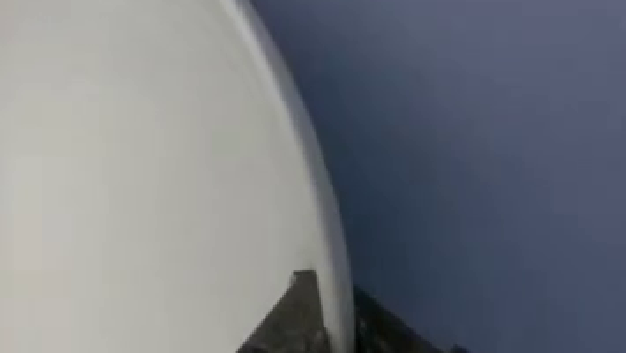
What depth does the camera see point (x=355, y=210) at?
12.1 cm
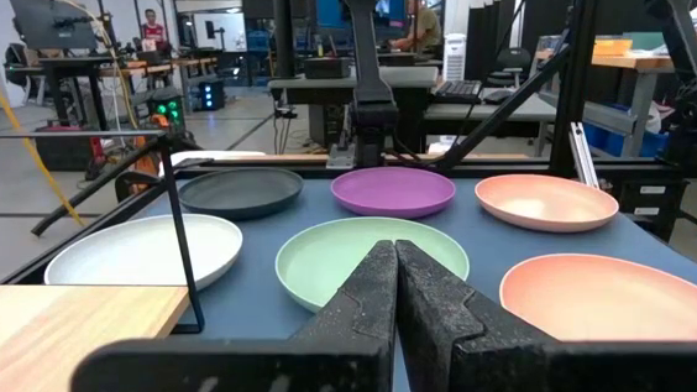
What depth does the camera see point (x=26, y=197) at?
274.9 cm
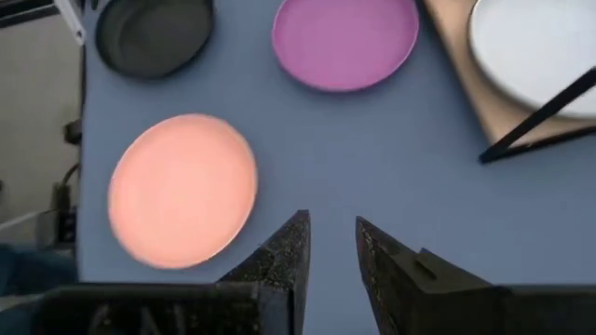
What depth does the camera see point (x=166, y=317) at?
3.7 cm
